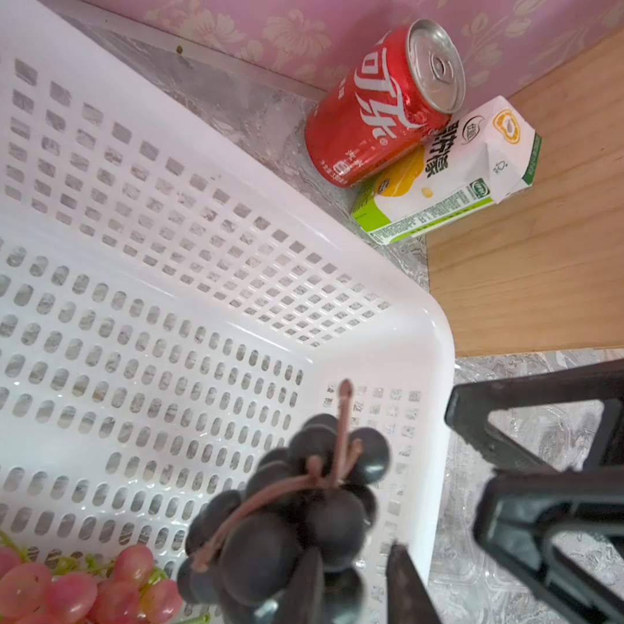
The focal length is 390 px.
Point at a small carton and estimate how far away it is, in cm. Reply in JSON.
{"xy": [471, 165], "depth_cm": 25.3}
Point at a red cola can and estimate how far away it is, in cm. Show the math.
Location: (393, 103)
Edge pixels: (352, 72), (421, 139)
Apparent size = sqrt((421 - 352)**2 + (139 - 72)**2) = 96 px
True size ~ 6.1 cm
Distance = focal length * true size / apparent size = 390 * 6.1 / 96 = 24.8 cm
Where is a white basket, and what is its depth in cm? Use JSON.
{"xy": [91, 311], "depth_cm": 21.6}
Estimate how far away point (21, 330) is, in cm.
19.4
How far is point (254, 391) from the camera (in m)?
0.267
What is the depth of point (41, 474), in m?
0.196
